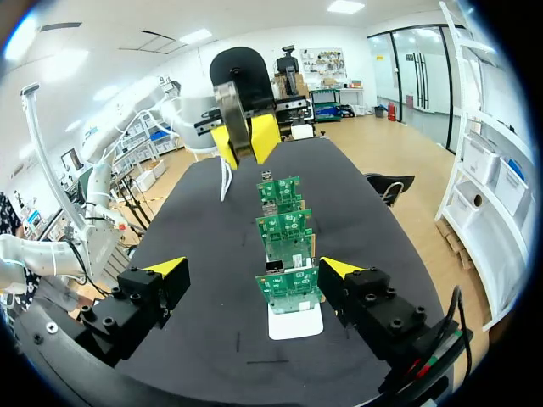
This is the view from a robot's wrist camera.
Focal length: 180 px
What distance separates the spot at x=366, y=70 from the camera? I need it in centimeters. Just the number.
281.5

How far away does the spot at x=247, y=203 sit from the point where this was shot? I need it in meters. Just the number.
0.486

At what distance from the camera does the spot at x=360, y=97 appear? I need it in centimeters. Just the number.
321.7

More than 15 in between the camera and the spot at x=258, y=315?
no

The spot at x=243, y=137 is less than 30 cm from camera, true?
yes

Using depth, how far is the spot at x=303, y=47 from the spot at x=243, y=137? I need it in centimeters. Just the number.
408.7

